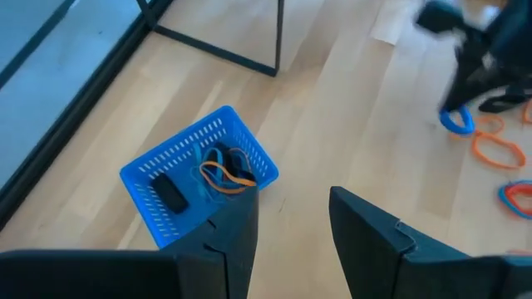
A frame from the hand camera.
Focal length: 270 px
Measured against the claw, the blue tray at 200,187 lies left.
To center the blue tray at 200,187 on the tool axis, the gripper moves 96 mm to the left and 102 mm down.
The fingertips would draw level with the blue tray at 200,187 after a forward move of 206 mm.
